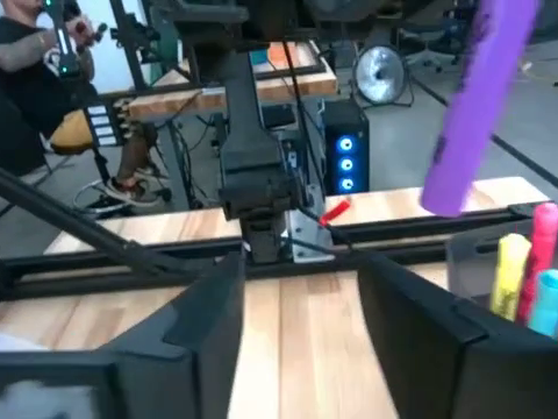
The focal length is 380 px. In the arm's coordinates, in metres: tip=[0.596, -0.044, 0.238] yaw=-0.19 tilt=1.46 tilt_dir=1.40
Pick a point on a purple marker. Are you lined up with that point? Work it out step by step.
Purple marker: at (506, 16)
Going straight down, the gripper lands: below the picture
Gap right in the picture ≈ 0.080 m
Gap up in the picture ≈ 0.057 m
Picture right, in the arm's axes = (cos(yaw), sin(yaw)) = (cos(-0.19), sin(-0.19)) = (0.982, -0.189)
Picture up, in the arm's axes = (-sin(yaw), cos(yaw)) = (0.189, 0.982)
Move = gap right × picture right + gap up × picture up = 0.080 × (0.982, -0.189) + 0.057 × (0.189, 0.982) = (0.089, 0.041) m
Target = tip + move = (0.596, -0.044) + (0.089, 0.041) = (0.685, -0.003) m
Length of the move = √(0.089² + 0.041²) = 0.098 m
Lined up (within 0.02 m)? 0.098 ≥ 0.02, so no
